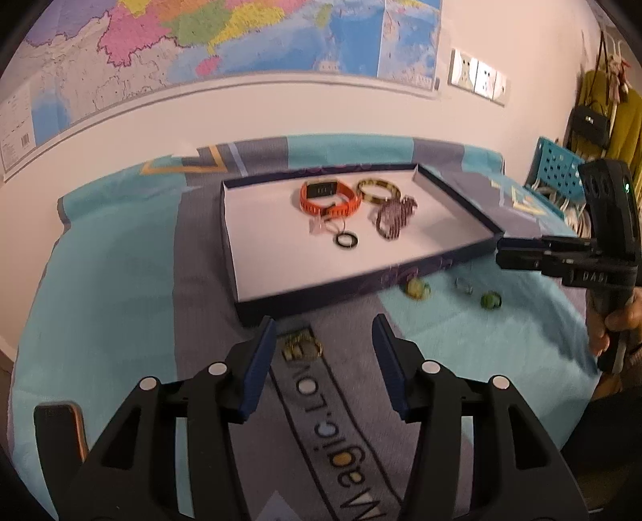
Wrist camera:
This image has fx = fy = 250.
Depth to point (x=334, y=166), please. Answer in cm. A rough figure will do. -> 31 centimeters
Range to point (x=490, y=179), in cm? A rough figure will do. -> 45 centimeters
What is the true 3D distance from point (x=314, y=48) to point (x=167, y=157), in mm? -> 281 millimeters
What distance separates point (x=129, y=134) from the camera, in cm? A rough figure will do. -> 25 centimeters
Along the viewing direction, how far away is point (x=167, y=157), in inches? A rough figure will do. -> 12 inches
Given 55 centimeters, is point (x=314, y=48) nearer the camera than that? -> yes
